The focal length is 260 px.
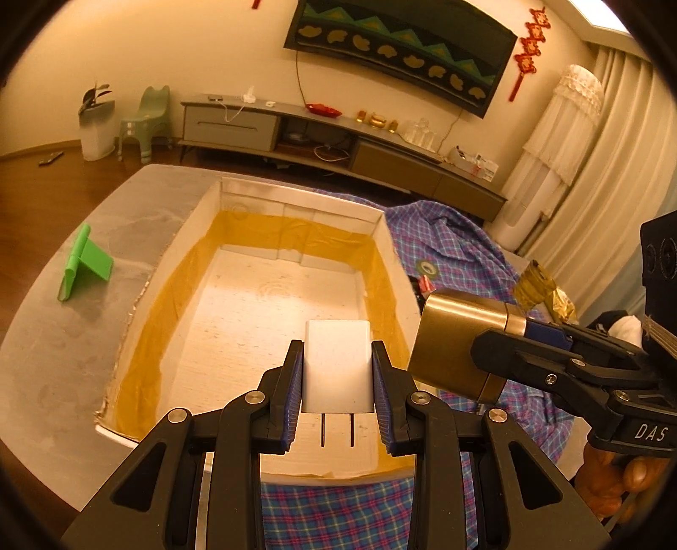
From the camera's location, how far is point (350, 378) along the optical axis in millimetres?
103

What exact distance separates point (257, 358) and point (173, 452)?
0.23m

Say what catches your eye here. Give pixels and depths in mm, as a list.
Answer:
- empty foam box [295, 202]: 319 mm

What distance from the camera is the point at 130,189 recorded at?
41.5cm

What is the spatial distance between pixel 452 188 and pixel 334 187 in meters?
0.79

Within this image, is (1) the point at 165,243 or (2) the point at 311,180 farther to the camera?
(2) the point at 311,180

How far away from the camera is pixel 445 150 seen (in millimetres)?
1682

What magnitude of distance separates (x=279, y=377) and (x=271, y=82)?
1.87 m

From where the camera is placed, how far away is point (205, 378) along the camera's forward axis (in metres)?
0.24

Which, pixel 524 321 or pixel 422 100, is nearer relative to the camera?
pixel 524 321

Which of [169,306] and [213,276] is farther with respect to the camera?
[213,276]

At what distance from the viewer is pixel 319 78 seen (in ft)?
4.38

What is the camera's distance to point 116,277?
277 millimetres

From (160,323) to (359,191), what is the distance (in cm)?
167.3

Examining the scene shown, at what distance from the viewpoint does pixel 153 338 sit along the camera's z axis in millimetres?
183

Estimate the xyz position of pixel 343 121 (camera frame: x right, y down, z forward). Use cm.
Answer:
(5.7, -98.4, 140.5)

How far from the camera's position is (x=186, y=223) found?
8.83 inches

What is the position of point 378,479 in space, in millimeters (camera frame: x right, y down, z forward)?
(26, 119, 121)
